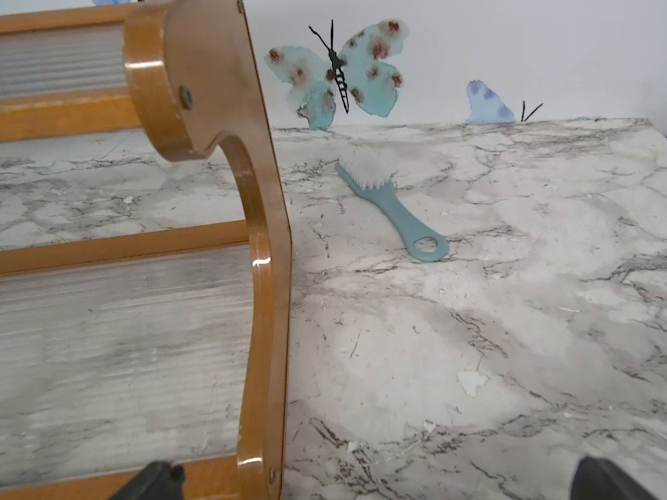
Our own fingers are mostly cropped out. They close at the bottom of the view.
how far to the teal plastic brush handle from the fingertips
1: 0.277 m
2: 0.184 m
1
